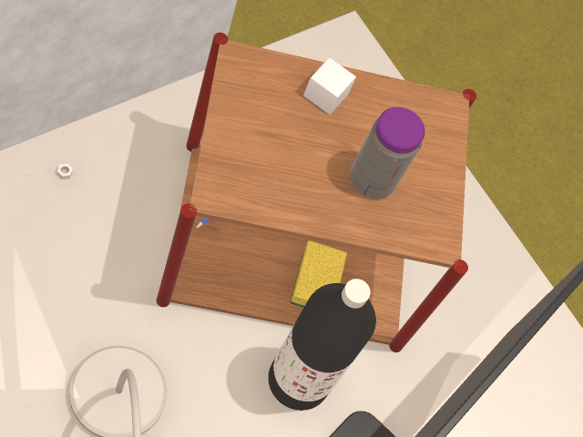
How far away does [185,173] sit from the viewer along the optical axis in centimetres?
167.8

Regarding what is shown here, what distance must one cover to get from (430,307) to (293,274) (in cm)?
23.9

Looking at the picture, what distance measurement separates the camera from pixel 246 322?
1.591m

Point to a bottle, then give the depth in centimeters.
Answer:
[322, 344], 134.5 centimeters

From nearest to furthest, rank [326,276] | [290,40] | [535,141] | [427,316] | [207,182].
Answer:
1. [207,182]
2. [427,316]
3. [326,276]
4. [290,40]
5. [535,141]

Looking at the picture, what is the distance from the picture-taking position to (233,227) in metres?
1.644

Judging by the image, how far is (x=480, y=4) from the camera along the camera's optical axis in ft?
9.306

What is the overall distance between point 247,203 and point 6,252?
40.0 cm

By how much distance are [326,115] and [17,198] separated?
1.545 feet

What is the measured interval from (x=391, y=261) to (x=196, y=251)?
0.289 m

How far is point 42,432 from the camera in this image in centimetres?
146.2

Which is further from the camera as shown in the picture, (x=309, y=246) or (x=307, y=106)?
(x=309, y=246)

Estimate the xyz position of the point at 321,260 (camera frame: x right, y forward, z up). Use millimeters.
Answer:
(42, 1615, -60)

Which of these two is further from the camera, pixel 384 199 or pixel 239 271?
pixel 239 271

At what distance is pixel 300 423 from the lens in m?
1.540

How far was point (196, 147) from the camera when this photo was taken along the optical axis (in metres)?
1.686

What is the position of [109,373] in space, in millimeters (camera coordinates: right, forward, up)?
(-239, 1497, -205)

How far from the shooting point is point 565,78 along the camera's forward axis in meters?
2.784

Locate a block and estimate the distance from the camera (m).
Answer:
(329, 86), 1.412 m
